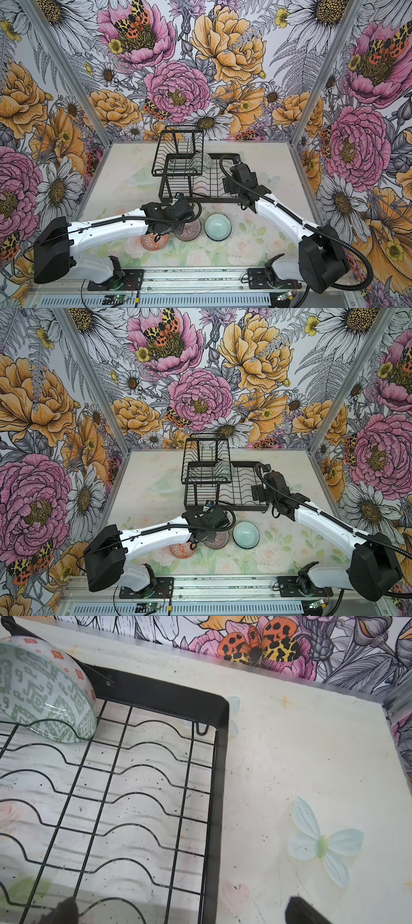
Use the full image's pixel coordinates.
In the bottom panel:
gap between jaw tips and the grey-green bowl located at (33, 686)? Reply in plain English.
Distance from the fingertips to the grey-green bowl located at (33, 686): 11.7 inches.

